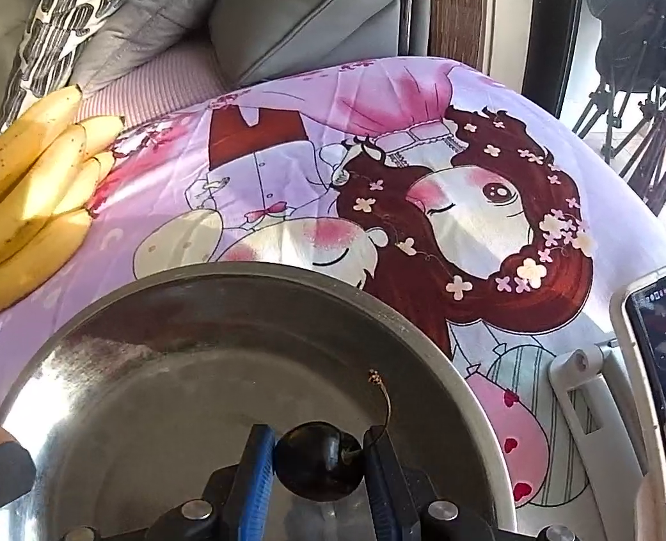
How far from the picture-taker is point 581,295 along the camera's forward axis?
7.15 inches

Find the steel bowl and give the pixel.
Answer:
[192, 368]

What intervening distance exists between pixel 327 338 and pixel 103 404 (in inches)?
4.76

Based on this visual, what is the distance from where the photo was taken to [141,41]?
0.435 m

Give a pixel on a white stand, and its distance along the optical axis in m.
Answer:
(614, 483), 0.119 m

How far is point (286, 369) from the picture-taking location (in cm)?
17.3

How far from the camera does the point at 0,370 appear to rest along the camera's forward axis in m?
0.188

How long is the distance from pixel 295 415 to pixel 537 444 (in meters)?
0.107

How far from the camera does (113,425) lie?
16.2 centimetres

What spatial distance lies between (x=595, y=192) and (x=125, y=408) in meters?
0.317

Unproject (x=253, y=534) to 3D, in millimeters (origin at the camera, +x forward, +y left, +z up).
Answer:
(71, 17, -57)

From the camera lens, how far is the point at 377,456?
9.7cm

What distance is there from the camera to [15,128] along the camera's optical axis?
204 millimetres

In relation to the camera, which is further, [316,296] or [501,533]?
[316,296]

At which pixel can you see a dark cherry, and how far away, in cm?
(317,462), 10.1 cm

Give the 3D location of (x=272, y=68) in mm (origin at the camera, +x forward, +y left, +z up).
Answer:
(398, 64, 230)

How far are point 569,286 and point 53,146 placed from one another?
0.356 m

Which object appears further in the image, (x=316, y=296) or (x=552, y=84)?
(x=552, y=84)

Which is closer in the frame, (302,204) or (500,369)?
(500,369)

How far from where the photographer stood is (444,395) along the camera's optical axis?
128mm
